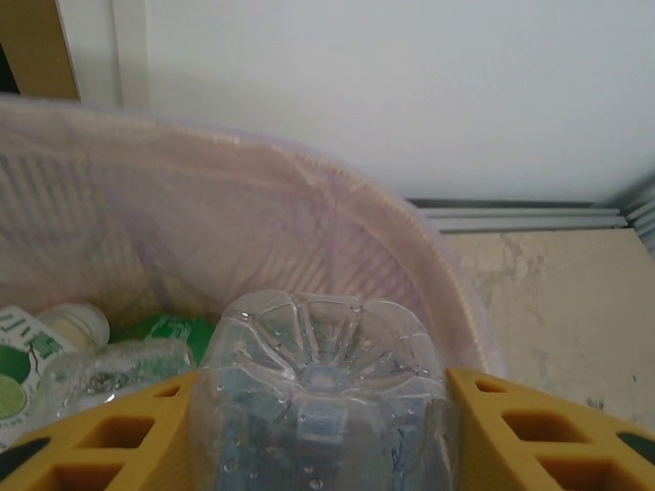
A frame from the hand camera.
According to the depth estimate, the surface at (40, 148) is 5.7 in from the camera.
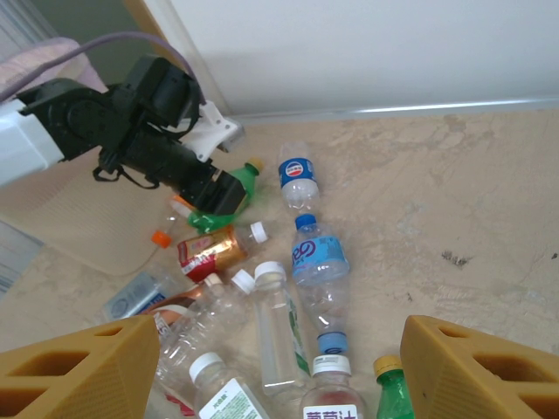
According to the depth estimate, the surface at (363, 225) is 19.3 in from the camera.
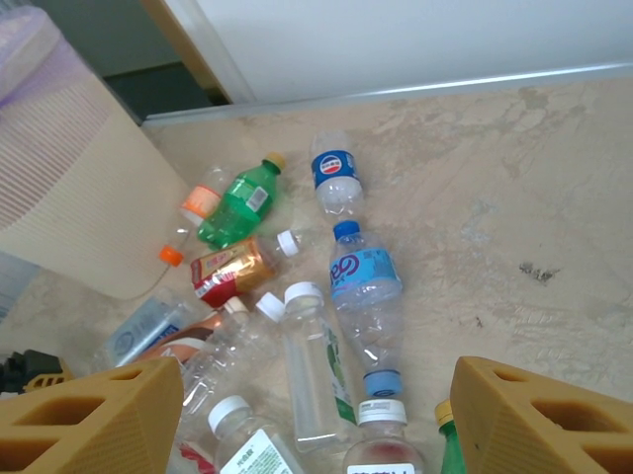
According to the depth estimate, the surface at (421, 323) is 15.2 in from the camera.
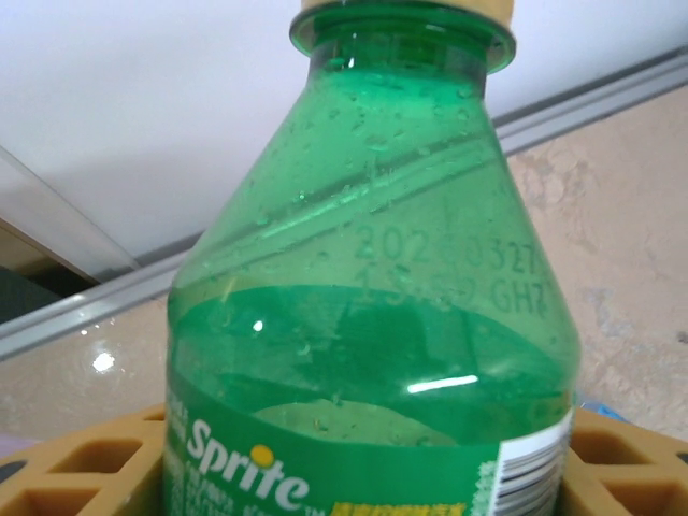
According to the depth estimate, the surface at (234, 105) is 17.0 in from the camera.
